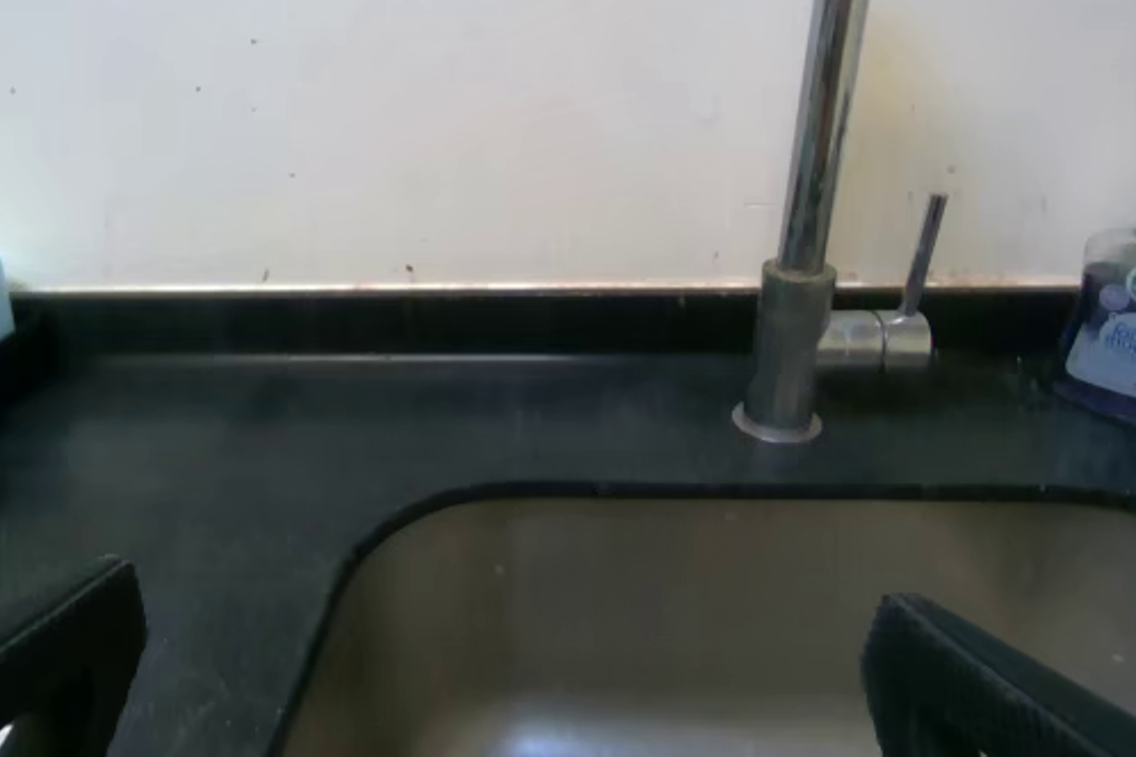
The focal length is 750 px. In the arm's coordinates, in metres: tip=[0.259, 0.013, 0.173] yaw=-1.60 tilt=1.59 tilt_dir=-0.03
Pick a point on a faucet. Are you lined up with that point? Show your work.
Faucet: pixel (813, 338)
Spot straight below the gripper: below the image
Error right in the image ≈ 0.153 m
Error up in the image ≈ 0.294 m
Image right, in the arm's axes = (cos(yaw), sin(yaw)) = (cos(-1.60), sin(-1.60)) = (-0.029, -1.000)
Image up, in the arm's axes = (-sin(yaw), cos(yaw)) = (1.000, -0.029)
Move = error right × image right + error up × image up = 0.153 × (-0.029, -1.000) + 0.294 × (1.000, -0.029) = (0.290, -0.162) m
Target = tip + move = (0.259, 0.013) + (0.290, -0.162) = (0.549, -0.149) m
Length of the move = √(0.290² + (-0.162)²) = 0.332 m
Lined up (within 0.02 m)? 0.332 ≥ 0.02, so no
